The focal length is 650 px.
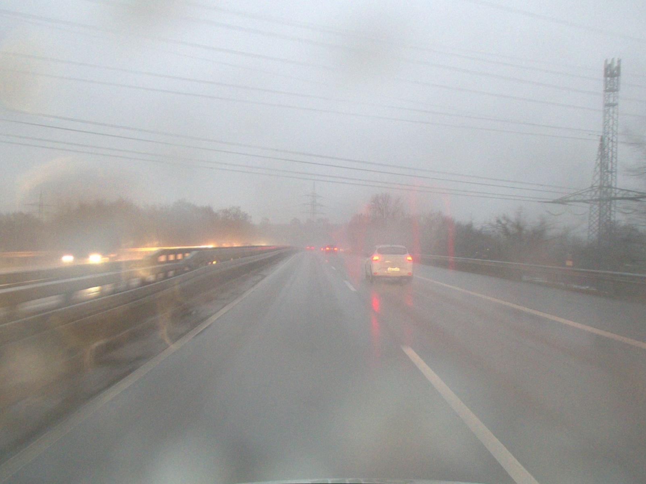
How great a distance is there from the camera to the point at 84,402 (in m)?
6.16

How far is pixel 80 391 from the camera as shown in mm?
6824

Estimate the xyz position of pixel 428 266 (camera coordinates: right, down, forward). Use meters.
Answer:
(4.08, 0.91, 25.08)

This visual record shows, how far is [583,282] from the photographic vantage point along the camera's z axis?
23.5m

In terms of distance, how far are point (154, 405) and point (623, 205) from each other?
26659 millimetres

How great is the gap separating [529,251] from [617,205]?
990 centimetres

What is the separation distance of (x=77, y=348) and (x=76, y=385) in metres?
1.46

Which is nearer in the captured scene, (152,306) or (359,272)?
(152,306)

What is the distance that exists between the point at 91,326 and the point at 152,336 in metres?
0.94

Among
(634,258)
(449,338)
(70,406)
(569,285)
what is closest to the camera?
(70,406)

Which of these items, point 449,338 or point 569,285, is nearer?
point 449,338

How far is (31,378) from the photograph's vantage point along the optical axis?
677 cm

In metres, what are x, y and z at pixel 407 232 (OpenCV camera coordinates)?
(3.26, -0.36, 25.09)

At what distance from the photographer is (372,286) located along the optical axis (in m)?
25.1

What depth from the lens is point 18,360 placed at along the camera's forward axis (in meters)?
7.22

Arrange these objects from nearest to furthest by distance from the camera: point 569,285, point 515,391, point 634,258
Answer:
point 515,391, point 569,285, point 634,258

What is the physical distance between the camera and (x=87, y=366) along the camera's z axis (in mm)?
8159

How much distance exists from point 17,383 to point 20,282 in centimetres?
361

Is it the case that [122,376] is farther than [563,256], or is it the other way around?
[563,256]

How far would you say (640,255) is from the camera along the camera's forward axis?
26.5 meters

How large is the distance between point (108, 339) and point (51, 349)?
1574 mm

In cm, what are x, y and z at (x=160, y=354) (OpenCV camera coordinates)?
(-215, 143, 870)

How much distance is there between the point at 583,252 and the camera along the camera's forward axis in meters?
23.7
